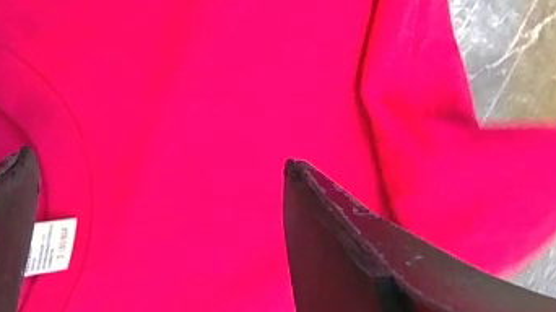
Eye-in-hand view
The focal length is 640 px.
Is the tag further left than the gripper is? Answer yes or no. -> yes
